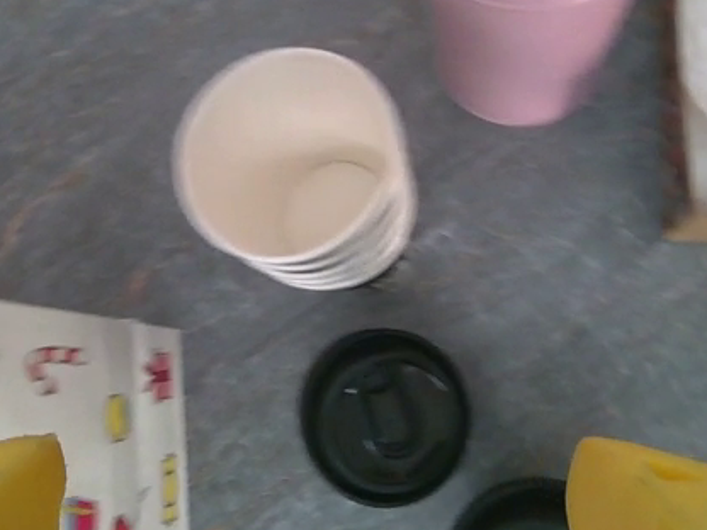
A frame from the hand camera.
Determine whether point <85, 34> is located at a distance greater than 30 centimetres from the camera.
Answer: Yes.
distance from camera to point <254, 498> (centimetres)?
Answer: 41.2 centimetres.
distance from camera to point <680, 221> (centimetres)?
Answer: 36.8 centimetres.
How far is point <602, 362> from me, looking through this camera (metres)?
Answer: 0.389 metres.
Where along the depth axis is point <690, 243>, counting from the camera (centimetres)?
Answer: 39.1 centimetres.
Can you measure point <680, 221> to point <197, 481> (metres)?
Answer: 0.322 metres.
